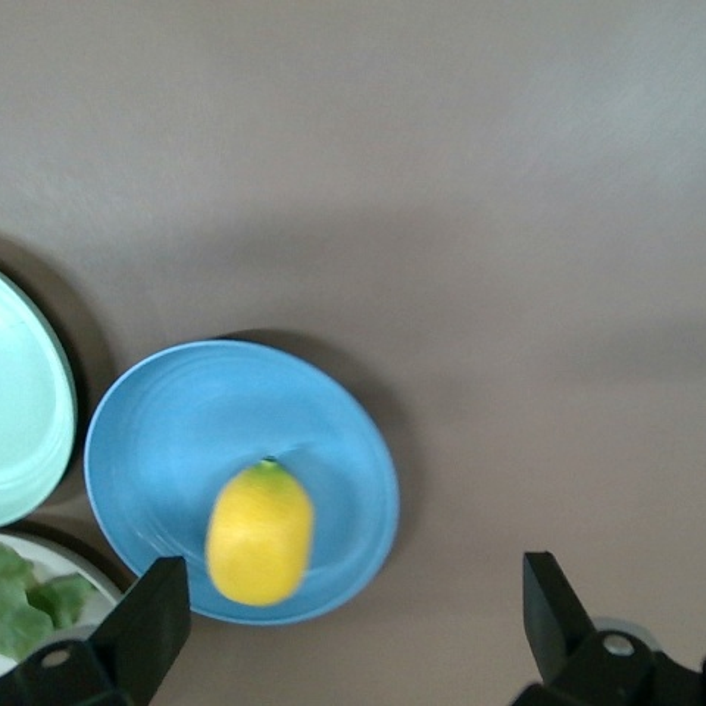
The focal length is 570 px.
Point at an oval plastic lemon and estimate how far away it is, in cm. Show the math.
Location: (259, 544)
Endpoints: (250, 605), (271, 458)
Apparent size = √((271 − 250)² + (605 − 458)²) = 148 px
Real size ≈ 8.6 cm
Distance = focal length × real size ÷ apparent size = 570 × 8.6 ÷ 148 = 33.1 cm
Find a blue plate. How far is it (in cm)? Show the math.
Location: (206, 408)
Endpoints: (107, 392), (377, 570)
Apparent size = √((377 − 107)² + (570 − 392)²) = 323 px
Real size ≈ 20.0 cm
Distance = focal length × real size ÷ apparent size = 570 × 20.0 ÷ 323 = 35.3 cm
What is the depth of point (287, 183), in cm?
32.4
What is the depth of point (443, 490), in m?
0.371
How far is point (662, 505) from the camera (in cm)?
35.7
